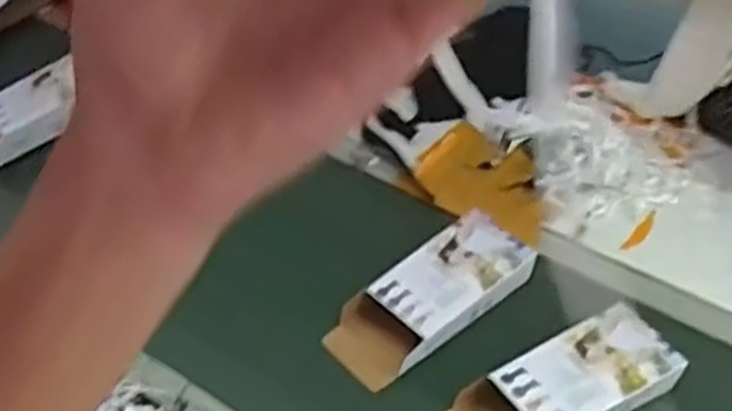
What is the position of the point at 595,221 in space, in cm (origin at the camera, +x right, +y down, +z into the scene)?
(29.0, 2.1, 105.7)

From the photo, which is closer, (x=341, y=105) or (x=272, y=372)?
(x=341, y=105)

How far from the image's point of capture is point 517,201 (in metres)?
1.078

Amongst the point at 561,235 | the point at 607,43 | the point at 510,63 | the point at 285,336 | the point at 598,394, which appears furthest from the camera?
the point at 607,43

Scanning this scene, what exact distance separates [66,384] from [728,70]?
104.2 cm

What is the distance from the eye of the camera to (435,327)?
887 mm

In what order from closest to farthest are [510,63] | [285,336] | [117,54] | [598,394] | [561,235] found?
[117,54] → [598,394] → [285,336] → [561,235] → [510,63]

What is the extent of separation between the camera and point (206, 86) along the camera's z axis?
0.213 metres

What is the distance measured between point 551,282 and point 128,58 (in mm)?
840

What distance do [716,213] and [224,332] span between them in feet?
2.084

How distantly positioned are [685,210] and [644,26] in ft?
1.140

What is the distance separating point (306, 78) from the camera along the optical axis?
21.5cm

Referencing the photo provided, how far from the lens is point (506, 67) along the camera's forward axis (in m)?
1.149

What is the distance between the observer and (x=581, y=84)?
124.4 cm

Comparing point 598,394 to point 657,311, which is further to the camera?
point 657,311

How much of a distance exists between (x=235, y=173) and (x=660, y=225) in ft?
3.048

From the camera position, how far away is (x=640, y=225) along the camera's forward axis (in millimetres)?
1054

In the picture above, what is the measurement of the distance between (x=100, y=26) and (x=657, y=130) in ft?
3.487

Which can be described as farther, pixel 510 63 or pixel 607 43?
pixel 607 43

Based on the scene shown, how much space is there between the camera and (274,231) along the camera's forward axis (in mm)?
965

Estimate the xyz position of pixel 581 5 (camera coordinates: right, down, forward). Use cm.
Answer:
(31.8, -29.6, 125.3)

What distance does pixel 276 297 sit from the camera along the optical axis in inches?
37.12

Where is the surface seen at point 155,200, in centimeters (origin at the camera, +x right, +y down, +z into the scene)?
(-5.7, -0.1, 21.7)
